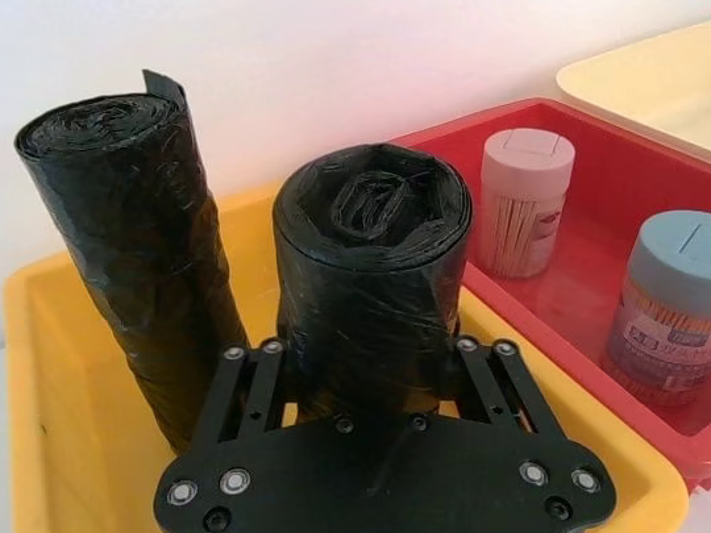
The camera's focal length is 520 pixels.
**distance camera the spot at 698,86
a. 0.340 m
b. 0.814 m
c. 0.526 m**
c. 0.526 m

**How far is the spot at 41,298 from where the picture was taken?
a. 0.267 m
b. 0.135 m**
a. 0.267 m

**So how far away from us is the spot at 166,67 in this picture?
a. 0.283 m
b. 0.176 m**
a. 0.283 m

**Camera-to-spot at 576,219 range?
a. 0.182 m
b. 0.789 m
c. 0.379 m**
c. 0.379 m

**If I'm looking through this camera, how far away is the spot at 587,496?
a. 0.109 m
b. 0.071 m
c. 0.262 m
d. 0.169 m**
a. 0.109 m

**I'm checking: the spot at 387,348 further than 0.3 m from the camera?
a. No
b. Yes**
a. No

